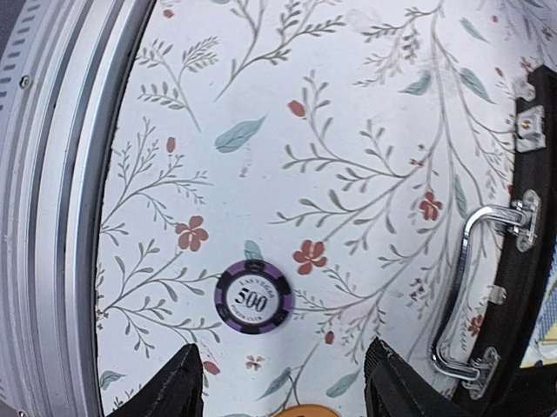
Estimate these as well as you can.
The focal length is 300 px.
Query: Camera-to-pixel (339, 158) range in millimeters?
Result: Approx. 151 mm
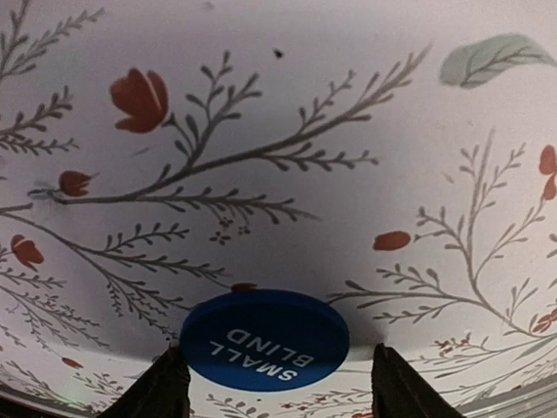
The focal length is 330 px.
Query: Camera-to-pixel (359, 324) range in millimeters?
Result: Approx. 88 mm
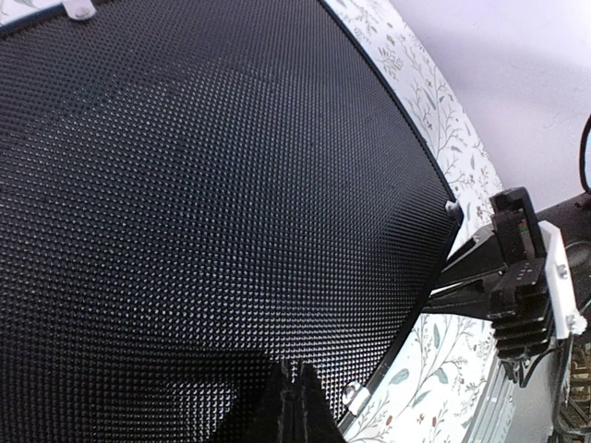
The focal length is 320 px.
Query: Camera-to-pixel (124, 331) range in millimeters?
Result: Approx. 74 mm
